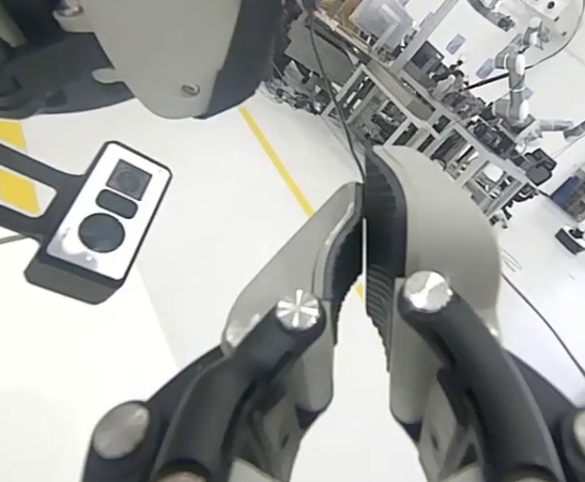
- Which one is closer up, the point at [557, 361] or the point at [128, 245]?
- The point at [128, 245], I think.
- How far off is the point at [102, 231] from whoever took this picture? Answer in millimeters.
- I'd say 219 millimeters.
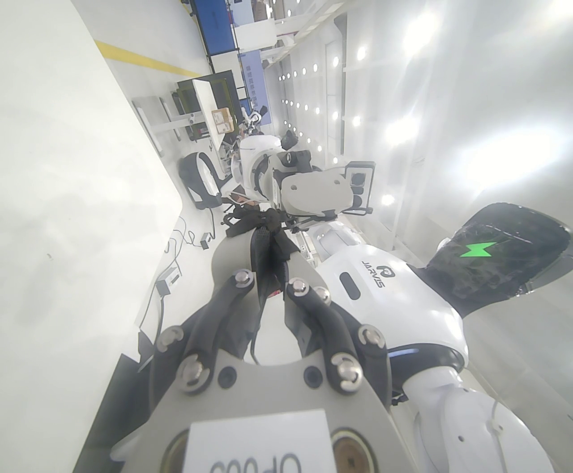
- Which one is closer up, the point at [429, 240] or the point at [266, 98]?
- The point at [429, 240], I think.
- How far off is the point at [206, 218] from whoever took this picture? Answer in millimeters.
- I'd say 2878 millimeters.
